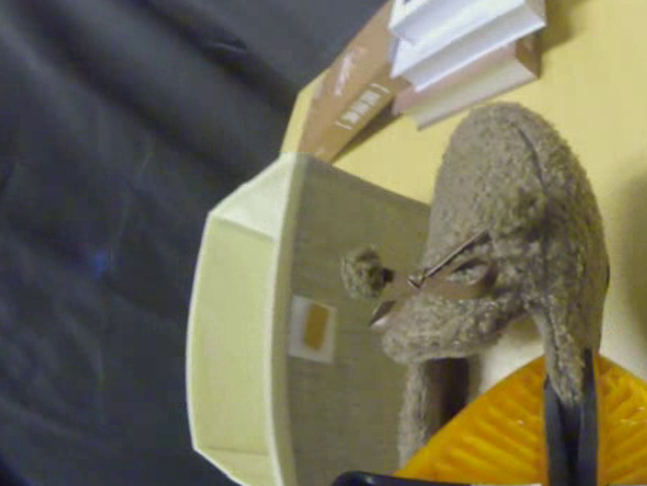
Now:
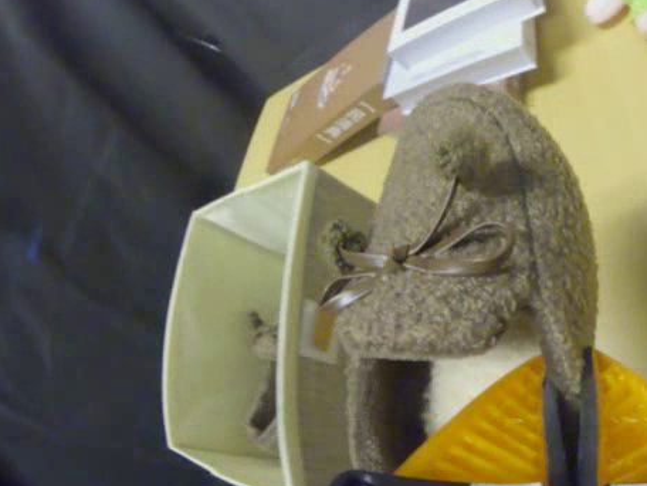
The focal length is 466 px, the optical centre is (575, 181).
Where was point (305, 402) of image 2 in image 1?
[296, 404]
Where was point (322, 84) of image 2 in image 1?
[341, 71]
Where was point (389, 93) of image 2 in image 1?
[397, 70]
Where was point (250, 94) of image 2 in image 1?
[282, 90]
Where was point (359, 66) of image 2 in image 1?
[371, 47]
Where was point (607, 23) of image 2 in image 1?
out of view
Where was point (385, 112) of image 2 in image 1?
[398, 92]
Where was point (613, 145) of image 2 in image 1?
[636, 102]
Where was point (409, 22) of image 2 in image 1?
out of view
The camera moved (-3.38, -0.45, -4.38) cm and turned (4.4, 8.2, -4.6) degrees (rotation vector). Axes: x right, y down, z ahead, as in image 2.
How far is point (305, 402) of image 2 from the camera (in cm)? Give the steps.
Match in image 1: (296, 404)
Lens distortion: too large to triangulate
Depth by eye: about 20.1 cm
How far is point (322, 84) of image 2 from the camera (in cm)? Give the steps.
Match in image 1: (341, 71)
Lens distortion: too large to triangulate
Depth by eye: about 57.6 cm
